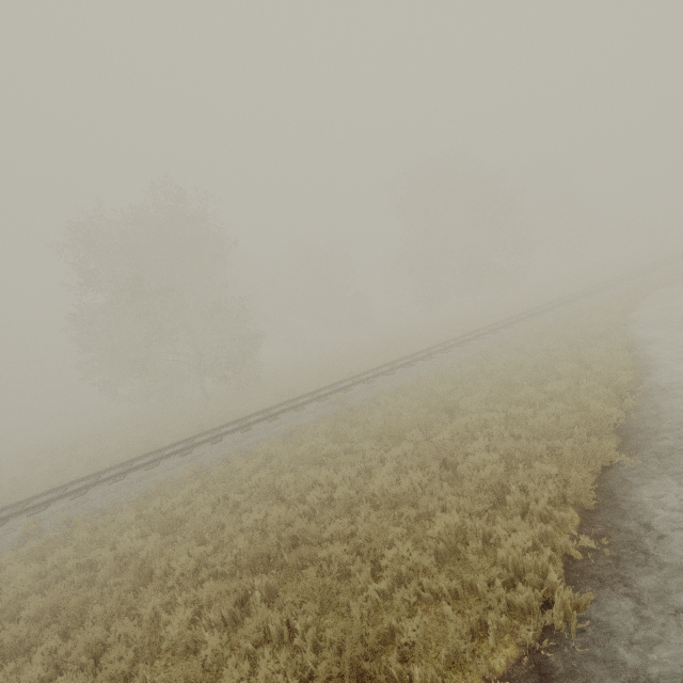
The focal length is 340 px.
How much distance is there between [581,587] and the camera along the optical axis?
179 inches

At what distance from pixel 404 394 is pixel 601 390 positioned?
677cm

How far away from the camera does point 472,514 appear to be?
20.4 ft

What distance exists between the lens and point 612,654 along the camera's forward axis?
3.75 m

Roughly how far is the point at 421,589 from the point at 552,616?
1716 millimetres

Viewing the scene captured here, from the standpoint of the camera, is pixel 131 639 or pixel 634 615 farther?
pixel 131 639

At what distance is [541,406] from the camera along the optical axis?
9953 mm

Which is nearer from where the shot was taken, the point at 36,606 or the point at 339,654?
the point at 339,654

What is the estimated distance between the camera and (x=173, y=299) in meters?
26.6

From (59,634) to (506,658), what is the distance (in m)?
7.66

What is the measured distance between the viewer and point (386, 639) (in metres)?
4.50

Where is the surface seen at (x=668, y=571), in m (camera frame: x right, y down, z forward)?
(4.29, 3.02, 4.48)

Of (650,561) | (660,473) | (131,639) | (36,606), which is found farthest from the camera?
(36,606)

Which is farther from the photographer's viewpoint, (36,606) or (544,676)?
(36,606)

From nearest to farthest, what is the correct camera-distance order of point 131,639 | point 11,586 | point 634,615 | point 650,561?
point 634,615 < point 650,561 < point 131,639 < point 11,586

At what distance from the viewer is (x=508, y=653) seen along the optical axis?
3.98 m

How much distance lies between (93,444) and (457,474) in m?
27.3

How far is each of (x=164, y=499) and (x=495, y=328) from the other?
1833 centimetres

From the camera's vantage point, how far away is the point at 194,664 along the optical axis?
4645 mm

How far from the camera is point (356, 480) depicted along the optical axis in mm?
8344

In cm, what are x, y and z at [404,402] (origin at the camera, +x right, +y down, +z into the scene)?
(240, 232, 1292)
